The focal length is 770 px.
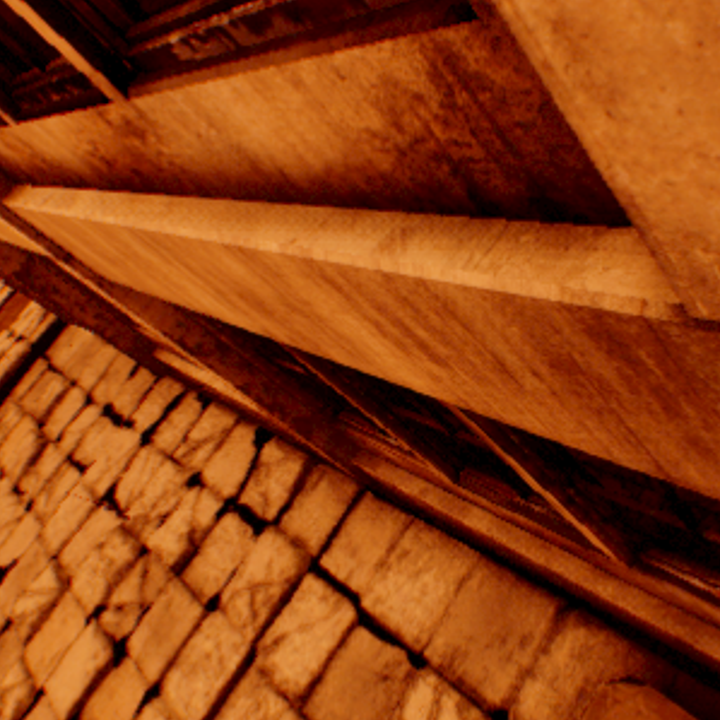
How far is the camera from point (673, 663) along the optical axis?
160 inches

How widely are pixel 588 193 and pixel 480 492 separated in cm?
368

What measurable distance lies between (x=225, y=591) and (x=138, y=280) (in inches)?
149

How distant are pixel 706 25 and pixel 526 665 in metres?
4.64

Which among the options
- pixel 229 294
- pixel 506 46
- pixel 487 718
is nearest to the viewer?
pixel 506 46

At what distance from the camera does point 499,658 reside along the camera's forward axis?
4.76m

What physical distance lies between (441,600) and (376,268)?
4.27 metres

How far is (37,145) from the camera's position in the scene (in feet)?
11.1

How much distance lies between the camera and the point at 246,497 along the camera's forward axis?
25.7 feet

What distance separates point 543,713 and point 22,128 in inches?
156

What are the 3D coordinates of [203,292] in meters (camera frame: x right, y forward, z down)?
(-0.60, 3.19, -0.26)

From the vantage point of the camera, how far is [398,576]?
5.76 metres

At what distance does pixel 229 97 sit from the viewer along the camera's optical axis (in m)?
1.64

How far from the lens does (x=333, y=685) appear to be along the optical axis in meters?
5.62

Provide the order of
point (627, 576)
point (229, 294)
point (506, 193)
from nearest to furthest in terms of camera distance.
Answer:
point (506, 193)
point (229, 294)
point (627, 576)

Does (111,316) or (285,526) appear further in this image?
(111,316)

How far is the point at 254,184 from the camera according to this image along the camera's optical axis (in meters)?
2.04

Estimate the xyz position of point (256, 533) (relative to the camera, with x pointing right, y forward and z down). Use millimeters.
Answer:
(-924, 7342, 1638)

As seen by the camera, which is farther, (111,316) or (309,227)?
(111,316)

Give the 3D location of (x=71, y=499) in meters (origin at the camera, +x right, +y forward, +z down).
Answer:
(-3.59, 10.31, 1.80)

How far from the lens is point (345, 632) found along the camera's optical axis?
5.80 m

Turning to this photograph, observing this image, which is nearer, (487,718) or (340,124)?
(340,124)

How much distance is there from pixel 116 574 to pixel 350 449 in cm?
357
